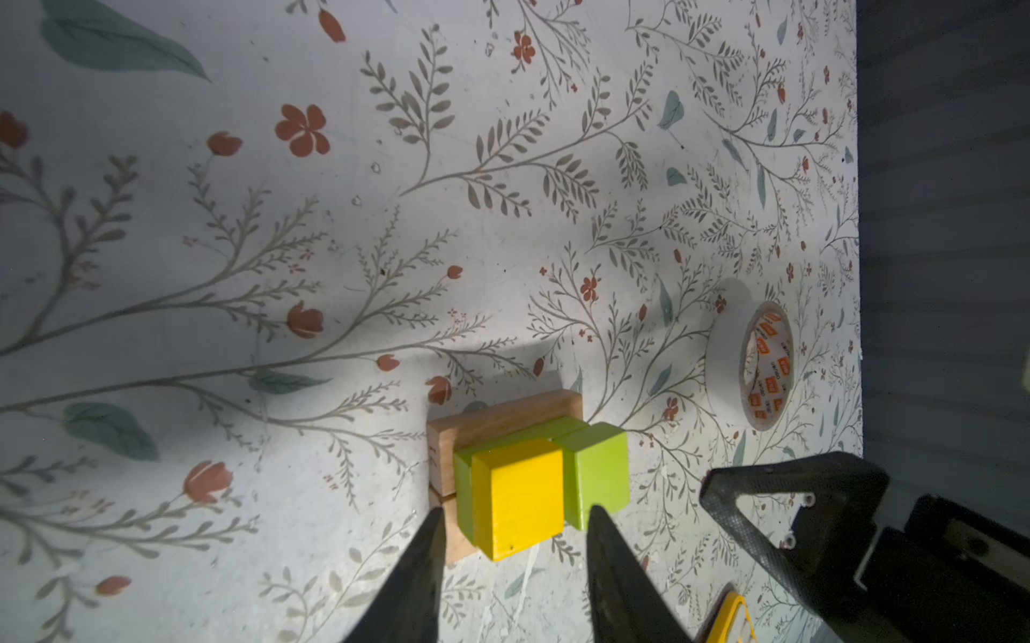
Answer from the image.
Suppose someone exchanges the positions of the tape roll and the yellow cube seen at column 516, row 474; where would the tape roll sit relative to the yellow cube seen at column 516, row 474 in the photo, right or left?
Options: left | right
left
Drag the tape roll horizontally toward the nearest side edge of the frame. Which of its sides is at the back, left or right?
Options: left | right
left
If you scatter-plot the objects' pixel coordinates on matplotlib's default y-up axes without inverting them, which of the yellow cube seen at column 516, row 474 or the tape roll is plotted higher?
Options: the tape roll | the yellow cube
the yellow cube
